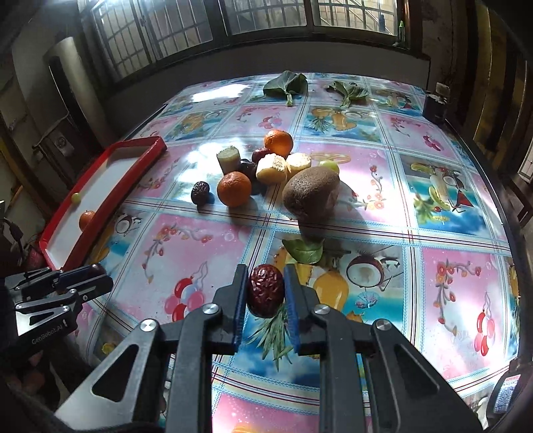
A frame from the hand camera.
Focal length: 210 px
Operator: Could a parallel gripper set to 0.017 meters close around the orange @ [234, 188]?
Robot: no
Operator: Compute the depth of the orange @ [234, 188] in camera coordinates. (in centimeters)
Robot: 19.5 centimeters
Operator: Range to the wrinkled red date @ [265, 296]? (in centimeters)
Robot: 10.3 centimeters
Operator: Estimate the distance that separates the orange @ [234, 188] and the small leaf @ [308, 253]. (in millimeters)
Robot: 92 millimeters
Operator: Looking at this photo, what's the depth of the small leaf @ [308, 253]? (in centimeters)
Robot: 17.1 centimeters
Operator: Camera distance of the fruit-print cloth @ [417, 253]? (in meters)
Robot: 0.149 meters
